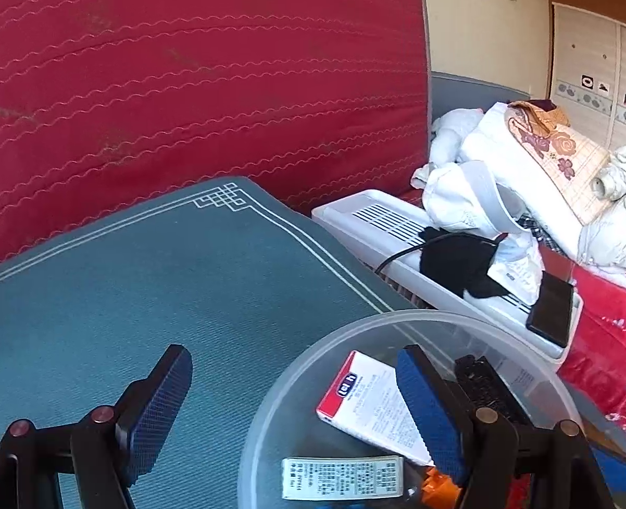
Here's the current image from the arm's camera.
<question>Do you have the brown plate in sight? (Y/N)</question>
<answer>N</answer>
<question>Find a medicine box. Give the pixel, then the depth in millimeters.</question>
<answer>(370, 406), 170 millimeters</answer>
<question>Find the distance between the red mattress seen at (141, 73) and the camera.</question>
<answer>406 millimeters</answer>
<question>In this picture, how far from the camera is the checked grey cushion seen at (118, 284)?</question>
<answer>I can't answer that: there isn't a checked grey cushion in the photo.</answer>
